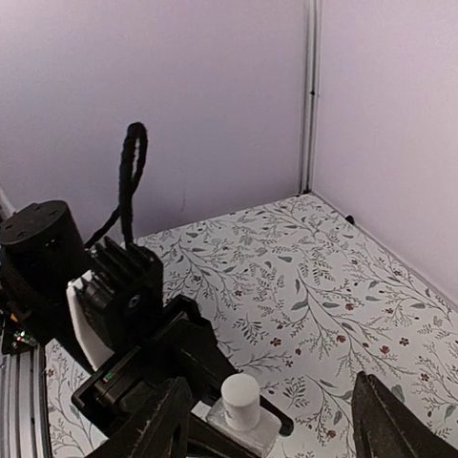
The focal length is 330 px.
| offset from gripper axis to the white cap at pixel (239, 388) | left by 1.1 cm / down by 2.1 cm |
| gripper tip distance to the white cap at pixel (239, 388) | 1 inch |
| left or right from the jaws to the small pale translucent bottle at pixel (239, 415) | left |
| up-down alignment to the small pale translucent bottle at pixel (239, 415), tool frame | down by 3.5 cm |
